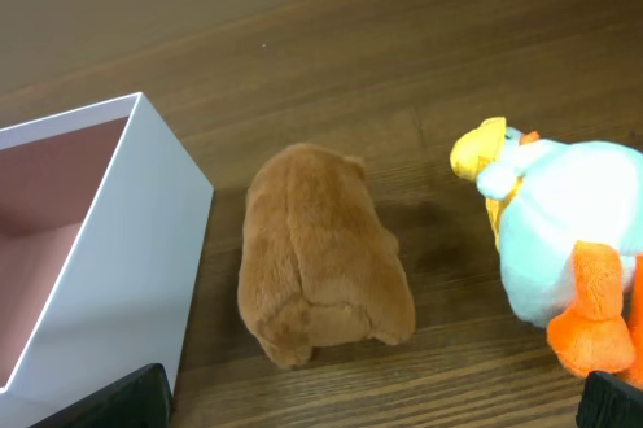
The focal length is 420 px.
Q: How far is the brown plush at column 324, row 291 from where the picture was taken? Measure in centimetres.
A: About 17.7 centimetres.
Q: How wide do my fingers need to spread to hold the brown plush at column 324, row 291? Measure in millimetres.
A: roughly 70 millimetres
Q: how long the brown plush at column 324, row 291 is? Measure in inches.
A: That's around 3.9 inches.
